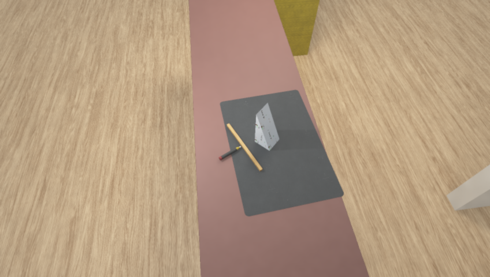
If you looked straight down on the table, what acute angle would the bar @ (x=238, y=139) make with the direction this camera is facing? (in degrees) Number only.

32

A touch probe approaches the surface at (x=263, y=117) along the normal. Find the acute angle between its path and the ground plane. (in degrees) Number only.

23

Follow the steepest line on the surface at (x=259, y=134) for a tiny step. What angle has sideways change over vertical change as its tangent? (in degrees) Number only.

0

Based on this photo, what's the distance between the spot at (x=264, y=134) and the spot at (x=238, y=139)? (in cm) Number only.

12.7

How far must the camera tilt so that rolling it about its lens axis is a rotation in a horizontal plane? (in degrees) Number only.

35

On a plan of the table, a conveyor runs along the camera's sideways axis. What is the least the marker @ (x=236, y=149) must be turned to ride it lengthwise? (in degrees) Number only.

35

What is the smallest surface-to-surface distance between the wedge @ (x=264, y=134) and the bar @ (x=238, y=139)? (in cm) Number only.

4.9

